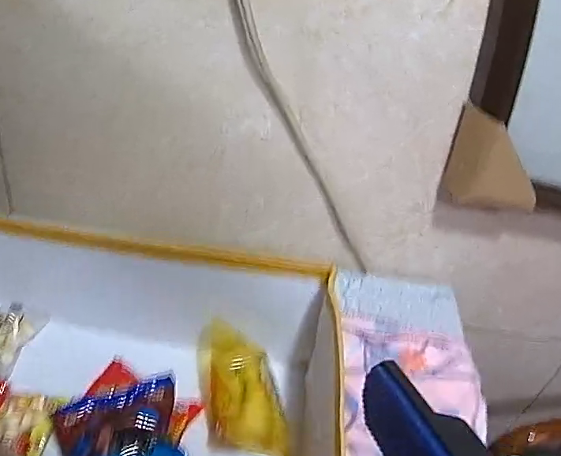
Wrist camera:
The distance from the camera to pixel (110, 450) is 28.2 centimeters.
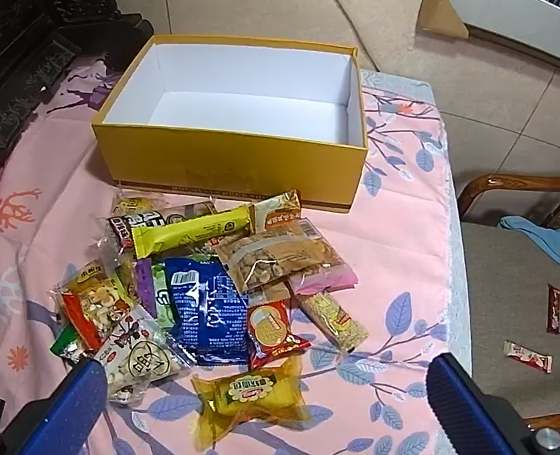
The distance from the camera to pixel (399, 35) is 64.4 centimeters.
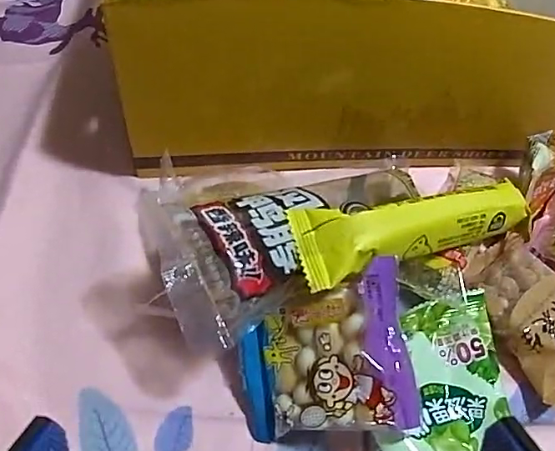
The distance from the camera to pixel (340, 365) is 19.6 centimeters.
